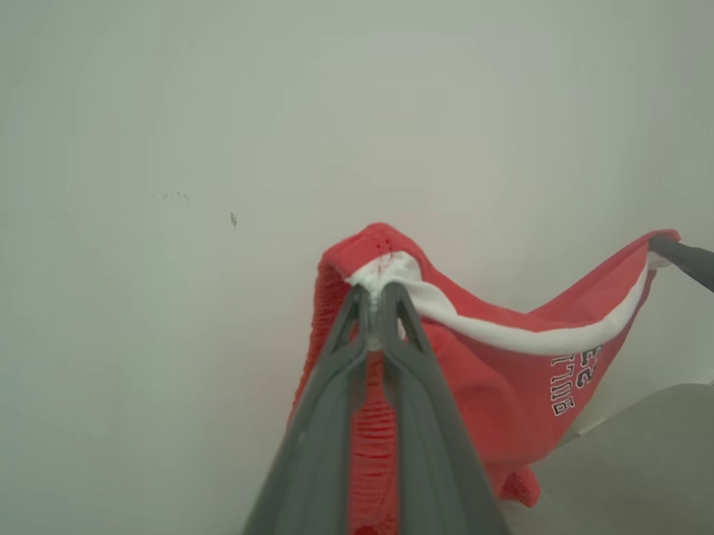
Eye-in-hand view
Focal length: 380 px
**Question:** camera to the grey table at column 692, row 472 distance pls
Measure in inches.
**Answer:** 17.8 inches.

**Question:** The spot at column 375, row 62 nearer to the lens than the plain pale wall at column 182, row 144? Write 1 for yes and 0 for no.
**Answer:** 0

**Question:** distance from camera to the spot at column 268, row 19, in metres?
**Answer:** 0.249 metres.

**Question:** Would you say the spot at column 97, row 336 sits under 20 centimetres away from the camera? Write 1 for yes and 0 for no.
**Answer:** 0

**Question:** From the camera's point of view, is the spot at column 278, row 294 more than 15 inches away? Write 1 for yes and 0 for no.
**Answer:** 0

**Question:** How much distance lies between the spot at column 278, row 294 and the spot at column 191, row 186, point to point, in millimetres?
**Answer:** 99 millimetres.

